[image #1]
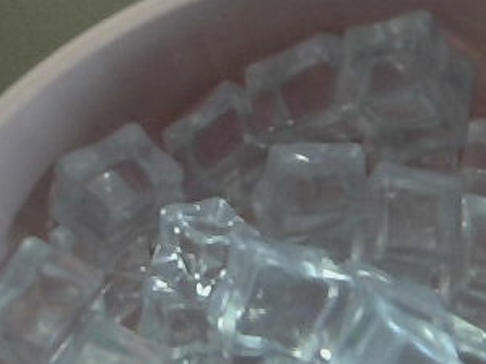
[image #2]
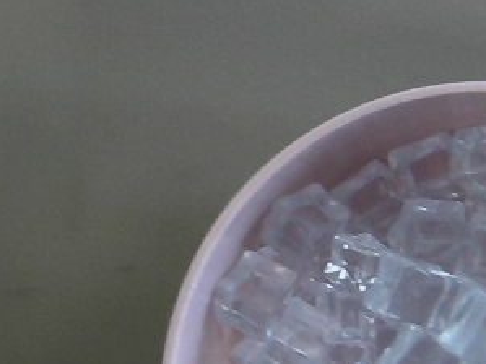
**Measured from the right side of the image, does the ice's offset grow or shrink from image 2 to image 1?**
grow

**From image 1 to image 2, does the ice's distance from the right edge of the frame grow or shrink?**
shrink

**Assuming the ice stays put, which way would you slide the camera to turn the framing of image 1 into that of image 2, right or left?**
left

